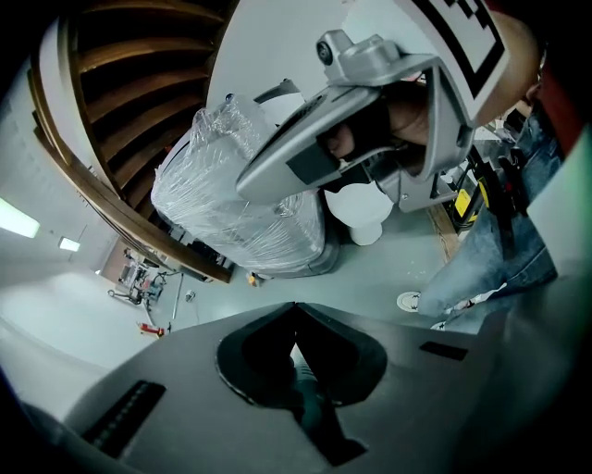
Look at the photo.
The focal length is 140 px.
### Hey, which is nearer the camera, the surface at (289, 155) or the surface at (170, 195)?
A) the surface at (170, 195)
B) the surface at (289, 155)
B)

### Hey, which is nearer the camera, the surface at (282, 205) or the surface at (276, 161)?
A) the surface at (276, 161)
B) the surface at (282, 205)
A)

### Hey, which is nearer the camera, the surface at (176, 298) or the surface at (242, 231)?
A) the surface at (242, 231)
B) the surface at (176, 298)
A)

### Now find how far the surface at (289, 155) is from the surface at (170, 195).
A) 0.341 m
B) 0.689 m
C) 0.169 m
B)

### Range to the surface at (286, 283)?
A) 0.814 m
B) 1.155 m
B)

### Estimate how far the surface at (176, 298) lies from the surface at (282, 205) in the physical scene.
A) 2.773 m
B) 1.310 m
A)

